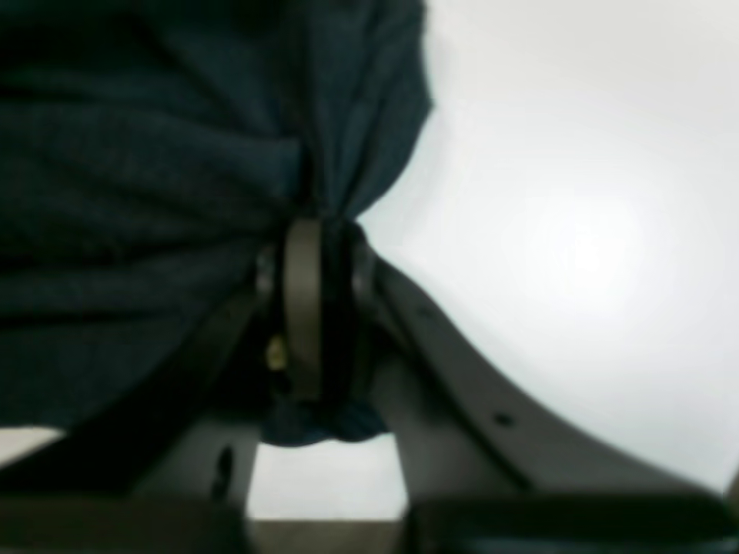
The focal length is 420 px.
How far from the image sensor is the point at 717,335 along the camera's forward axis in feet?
0.548

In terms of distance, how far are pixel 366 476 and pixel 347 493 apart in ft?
0.037

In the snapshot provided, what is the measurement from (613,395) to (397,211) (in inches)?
4.51

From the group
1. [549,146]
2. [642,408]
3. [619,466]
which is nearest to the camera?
[619,466]

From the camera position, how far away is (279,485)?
165 millimetres

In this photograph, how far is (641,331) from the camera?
161 mm

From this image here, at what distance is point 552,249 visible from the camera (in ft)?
0.467

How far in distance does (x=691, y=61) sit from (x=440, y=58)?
0.238ft

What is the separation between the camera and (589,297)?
15.2 centimetres

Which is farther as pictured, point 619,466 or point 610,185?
point 610,185

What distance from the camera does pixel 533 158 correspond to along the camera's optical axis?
130 mm

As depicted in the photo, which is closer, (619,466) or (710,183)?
(619,466)

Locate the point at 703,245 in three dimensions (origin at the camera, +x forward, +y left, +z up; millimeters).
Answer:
(151, -111, 11)

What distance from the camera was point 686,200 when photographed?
0.470ft

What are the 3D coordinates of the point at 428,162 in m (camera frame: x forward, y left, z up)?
(0.124, -0.017, 0.033)

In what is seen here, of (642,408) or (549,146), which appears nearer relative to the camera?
(549,146)

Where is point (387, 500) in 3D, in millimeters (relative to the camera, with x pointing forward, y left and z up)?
(176, -7, -93)

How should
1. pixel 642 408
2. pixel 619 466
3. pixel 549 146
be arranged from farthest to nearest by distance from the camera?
pixel 642 408 → pixel 549 146 → pixel 619 466

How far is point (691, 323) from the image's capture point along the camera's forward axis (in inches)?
6.41

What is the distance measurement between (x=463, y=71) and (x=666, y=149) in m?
0.069

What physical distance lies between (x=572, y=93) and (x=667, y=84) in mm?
28

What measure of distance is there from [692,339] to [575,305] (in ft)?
0.169

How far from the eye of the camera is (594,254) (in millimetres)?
145
